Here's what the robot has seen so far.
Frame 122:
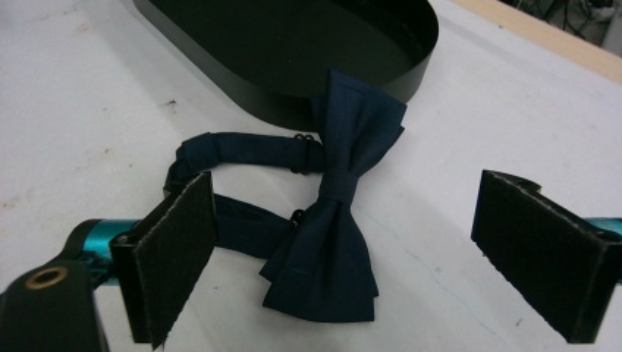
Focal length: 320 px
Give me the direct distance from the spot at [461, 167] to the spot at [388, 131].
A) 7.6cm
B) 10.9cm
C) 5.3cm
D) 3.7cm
C
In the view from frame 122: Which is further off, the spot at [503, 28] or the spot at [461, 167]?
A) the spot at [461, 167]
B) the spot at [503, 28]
B
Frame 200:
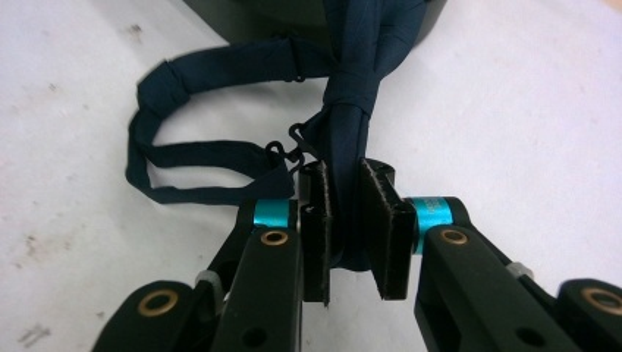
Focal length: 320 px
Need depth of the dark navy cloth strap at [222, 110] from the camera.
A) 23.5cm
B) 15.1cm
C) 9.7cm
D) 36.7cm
B
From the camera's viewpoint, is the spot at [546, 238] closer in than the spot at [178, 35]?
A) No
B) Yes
B
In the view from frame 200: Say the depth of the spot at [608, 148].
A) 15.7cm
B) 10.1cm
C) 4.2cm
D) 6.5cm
A
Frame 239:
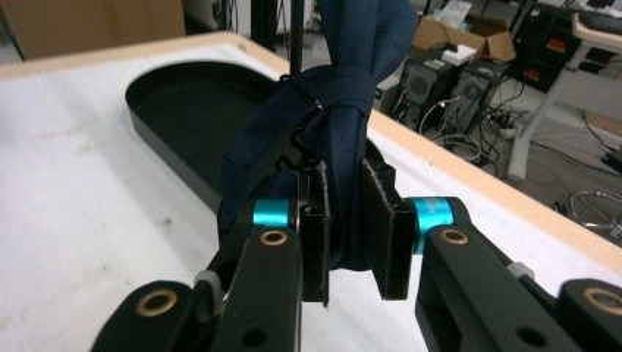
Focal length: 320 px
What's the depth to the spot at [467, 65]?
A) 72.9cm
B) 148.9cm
B
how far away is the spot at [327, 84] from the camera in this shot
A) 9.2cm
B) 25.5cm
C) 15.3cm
A
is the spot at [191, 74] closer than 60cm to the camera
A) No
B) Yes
B
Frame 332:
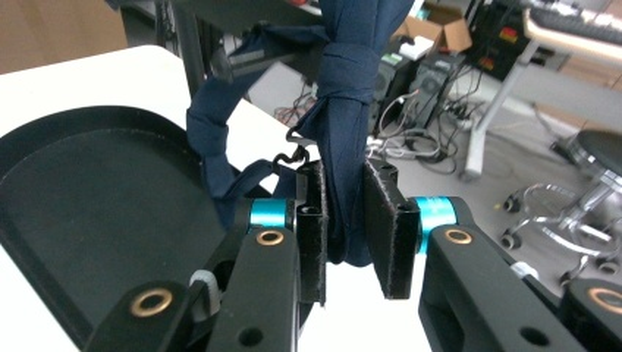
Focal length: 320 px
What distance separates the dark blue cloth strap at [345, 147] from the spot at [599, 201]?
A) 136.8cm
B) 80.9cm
A
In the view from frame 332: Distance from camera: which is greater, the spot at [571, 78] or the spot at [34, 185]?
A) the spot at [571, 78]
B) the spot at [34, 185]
A
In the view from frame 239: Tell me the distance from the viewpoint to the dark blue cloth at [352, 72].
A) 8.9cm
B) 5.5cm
A
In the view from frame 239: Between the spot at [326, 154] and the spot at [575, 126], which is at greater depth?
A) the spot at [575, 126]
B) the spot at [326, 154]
A
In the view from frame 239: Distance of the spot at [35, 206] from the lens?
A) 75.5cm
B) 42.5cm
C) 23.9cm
C
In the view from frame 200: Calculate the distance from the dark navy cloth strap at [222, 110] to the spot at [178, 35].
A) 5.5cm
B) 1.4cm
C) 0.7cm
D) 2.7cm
A
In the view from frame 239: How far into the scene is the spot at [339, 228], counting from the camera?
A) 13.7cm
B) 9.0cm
B
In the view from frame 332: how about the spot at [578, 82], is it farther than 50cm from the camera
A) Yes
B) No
A
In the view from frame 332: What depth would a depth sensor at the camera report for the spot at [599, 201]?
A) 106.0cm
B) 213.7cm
A
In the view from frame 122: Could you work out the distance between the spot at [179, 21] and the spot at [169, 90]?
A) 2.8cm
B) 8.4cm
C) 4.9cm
B
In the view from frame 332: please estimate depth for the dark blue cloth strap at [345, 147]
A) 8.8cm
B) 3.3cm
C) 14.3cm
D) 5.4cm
A
